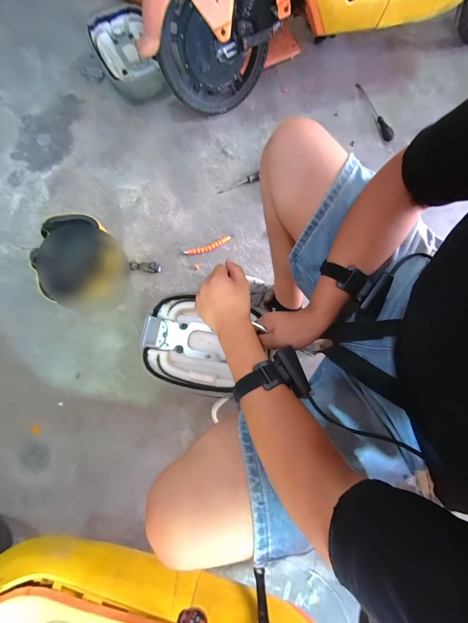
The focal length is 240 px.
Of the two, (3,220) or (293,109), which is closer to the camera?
(3,220)

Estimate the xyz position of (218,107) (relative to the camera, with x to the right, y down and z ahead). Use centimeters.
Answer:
(-6.2, -80.5, 92.5)

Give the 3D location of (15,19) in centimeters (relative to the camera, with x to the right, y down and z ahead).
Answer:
(-96.9, -129.6, 104.4)

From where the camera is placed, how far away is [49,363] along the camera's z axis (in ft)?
2.479

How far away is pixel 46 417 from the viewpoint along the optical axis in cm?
72.7

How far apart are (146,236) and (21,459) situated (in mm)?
797

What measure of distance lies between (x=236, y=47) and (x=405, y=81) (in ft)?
2.755

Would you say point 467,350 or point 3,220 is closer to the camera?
point 467,350

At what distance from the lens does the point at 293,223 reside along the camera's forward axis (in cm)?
42.1

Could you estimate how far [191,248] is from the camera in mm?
821

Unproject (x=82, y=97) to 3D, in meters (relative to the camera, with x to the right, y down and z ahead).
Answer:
(-0.630, -0.891, 0.979)

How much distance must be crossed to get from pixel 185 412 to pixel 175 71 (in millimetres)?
1130

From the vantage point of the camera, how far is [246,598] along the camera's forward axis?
43.4 cm

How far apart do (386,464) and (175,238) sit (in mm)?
816

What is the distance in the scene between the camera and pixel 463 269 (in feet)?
0.947

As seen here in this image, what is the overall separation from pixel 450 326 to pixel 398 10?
3.740ft

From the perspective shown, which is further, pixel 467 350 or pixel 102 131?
pixel 102 131

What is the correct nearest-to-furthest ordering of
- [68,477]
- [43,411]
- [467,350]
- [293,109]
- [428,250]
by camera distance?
[467,350], [428,250], [68,477], [43,411], [293,109]

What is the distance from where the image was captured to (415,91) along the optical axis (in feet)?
3.445

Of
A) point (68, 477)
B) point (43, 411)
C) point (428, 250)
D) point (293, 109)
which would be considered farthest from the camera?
point (293, 109)

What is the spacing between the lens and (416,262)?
0.368 metres

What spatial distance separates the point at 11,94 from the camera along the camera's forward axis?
0.996m

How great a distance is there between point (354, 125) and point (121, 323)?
1173 millimetres
